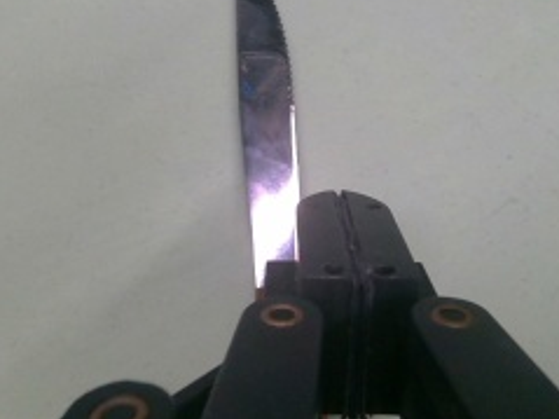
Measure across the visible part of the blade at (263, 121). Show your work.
Real span ≈ 1.5 cm
Opposite edges: (242, 123), (294, 119)
Span in the image = √((294 - 242)² + (123 - 119)²) = 52 px
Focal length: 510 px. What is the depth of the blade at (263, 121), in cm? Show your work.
Depth = focal length × real span / span in the image = 510 × 1.5 / 52 = 14.7 cm
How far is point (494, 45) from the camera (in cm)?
16.0
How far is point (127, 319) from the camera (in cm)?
12.3
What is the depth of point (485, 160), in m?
0.145
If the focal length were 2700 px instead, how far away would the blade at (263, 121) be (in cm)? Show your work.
Depth = focal length × real span / span in the image = 2700 × 1.5 / 52 = 77.9 cm
